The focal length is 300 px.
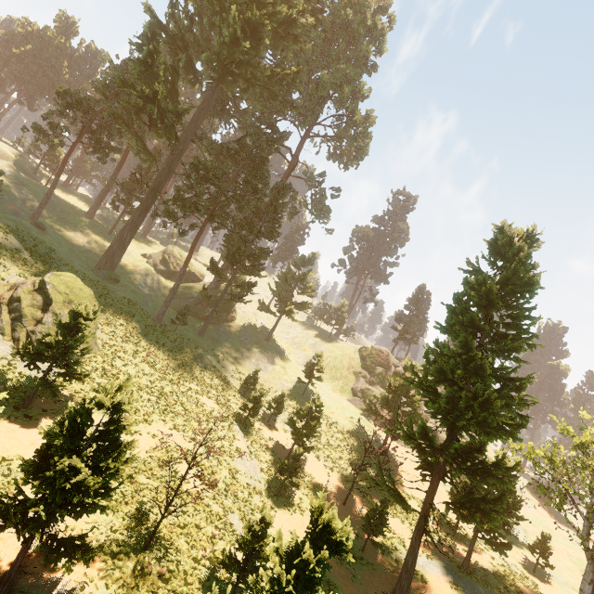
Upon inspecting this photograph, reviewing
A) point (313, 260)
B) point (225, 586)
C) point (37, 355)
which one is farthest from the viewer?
point (313, 260)

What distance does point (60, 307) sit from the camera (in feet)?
64.7

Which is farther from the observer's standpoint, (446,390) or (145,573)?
(446,390)

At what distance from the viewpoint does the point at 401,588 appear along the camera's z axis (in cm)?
1705

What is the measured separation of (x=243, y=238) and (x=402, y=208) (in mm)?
51654

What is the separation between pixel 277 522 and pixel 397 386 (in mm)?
20135

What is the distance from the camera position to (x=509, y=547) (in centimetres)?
2164

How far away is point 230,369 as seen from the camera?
121ft

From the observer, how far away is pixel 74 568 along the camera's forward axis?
9414 mm

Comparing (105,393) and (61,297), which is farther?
(61,297)

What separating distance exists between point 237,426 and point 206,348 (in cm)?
1489

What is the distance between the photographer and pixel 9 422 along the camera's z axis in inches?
555

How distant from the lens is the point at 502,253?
20.1 metres

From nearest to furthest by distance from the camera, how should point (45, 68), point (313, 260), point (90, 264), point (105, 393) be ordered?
1. point (105, 393)
2. point (90, 264)
3. point (313, 260)
4. point (45, 68)

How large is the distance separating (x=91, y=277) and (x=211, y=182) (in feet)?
57.1

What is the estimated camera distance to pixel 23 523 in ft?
24.8

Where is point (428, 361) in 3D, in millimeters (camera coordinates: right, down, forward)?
(8457, 4154, 19125)

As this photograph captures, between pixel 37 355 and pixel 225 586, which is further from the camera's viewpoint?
pixel 37 355

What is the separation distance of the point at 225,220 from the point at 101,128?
19.9 meters

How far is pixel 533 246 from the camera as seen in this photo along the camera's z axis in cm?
2027

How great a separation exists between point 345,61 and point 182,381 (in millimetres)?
49114

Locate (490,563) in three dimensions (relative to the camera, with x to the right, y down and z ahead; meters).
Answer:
(15.85, 21.86, 24.33)

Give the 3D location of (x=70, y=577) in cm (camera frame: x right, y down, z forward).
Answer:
(-695, 860, 910)
